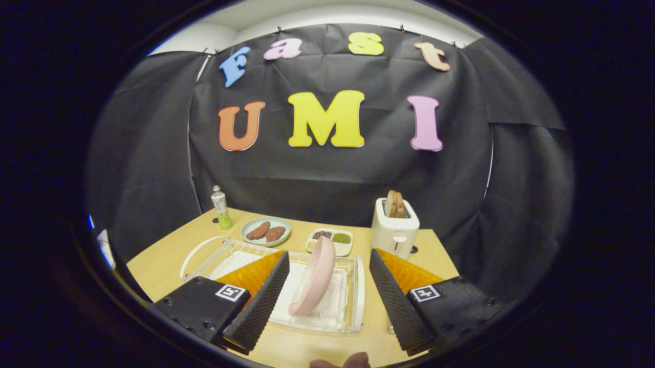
Question: Compare the depth of pixel (223, 118) and the white toaster; which is closer to the camera?
Answer: white toaster

Question: Point to the small bottle, then give the depth in inches.
Answer: (221, 207), 21.9 inches

Question: Locate the round light-blue dish and estimate the distance from the camera (inches).
Answer: (266, 231), 23.7 inches

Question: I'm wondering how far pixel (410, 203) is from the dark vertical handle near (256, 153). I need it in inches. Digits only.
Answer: dark vertical handle not found

